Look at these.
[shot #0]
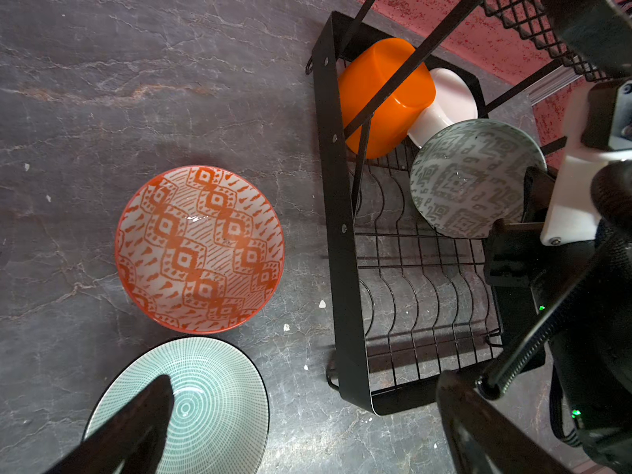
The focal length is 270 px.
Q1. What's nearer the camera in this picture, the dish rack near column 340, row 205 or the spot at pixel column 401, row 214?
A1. The dish rack near column 340, row 205 sits closer.

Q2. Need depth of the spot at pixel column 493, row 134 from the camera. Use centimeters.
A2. About 26.7 centimetres from the camera.

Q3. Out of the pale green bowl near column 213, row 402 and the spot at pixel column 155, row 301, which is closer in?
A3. Closer: the spot at pixel column 155, row 301

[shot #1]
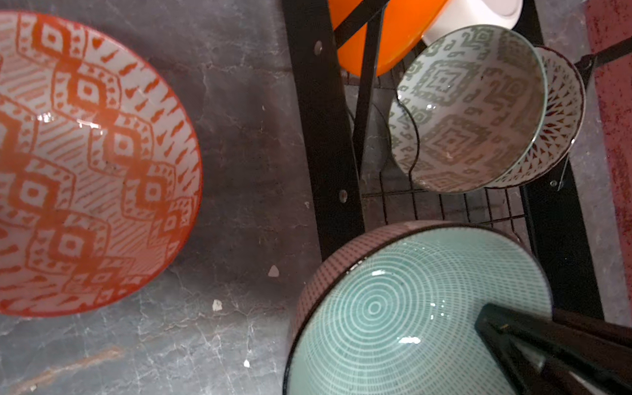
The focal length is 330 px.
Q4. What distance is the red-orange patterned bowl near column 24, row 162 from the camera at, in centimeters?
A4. Roughly 15.1 centimetres from the viewpoint.

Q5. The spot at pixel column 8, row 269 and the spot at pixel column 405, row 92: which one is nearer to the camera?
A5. The spot at pixel column 8, row 269.

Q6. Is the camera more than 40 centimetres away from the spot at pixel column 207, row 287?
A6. no

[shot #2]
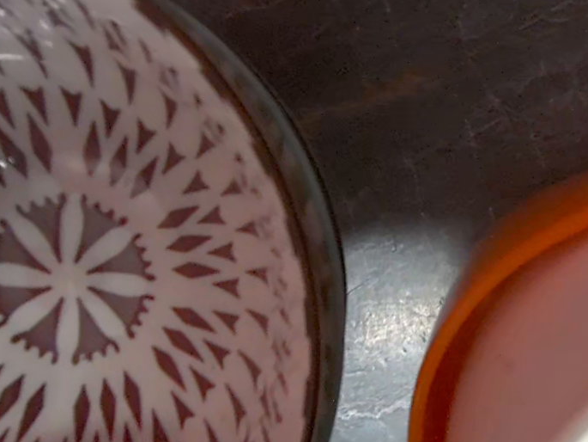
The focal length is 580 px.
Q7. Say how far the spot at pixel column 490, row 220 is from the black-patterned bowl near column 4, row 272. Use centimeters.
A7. About 11.3 centimetres, straight-line.

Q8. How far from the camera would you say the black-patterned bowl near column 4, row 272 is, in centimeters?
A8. 14.3 centimetres from the camera.

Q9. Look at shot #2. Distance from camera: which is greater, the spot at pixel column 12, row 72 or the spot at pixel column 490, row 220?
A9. The spot at pixel column 490, row 220 is the more distant one.

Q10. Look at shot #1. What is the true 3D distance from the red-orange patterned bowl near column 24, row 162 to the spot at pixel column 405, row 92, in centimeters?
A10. approx 28.9 centimetres

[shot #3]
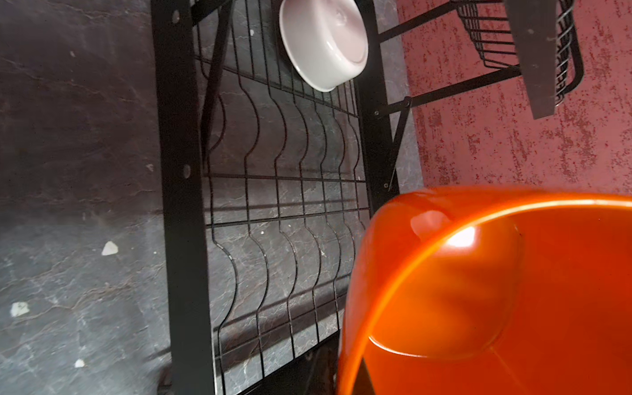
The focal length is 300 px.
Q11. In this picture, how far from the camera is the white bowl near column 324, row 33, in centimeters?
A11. Roughly 30.0 centimetres.

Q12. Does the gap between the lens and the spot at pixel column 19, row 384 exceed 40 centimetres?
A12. no

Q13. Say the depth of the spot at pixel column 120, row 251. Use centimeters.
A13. 21.3 centimetres.

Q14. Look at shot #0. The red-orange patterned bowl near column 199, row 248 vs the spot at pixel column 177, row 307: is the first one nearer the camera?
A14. no

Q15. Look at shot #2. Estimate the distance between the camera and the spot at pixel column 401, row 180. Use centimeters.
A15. Estimated at 16.3 centimetres.

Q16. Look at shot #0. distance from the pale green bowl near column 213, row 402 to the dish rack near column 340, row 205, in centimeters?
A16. It comes to 20.4 centimetres.

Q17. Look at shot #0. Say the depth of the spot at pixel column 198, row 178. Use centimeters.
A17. It's about 20.6 centimetres away.

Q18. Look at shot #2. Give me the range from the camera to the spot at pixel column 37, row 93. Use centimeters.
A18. Approximately 12.7 centimetres.

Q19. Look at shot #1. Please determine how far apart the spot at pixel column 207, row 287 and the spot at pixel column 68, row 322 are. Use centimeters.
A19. About 8.1 centimetres.

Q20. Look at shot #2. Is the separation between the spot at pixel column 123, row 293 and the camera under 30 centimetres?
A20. yes

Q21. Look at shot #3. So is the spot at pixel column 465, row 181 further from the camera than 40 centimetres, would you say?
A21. yes

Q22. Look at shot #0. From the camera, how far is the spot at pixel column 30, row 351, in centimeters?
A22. Roughly 18.7 centimetres from the viewpoint.

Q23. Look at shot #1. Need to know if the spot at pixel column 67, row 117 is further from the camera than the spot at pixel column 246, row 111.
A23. no

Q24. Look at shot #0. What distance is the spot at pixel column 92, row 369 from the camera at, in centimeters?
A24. Estimated at 20.1 centimetres.

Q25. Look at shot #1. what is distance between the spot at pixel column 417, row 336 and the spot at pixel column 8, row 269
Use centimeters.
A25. Around 19.5 centimetres.

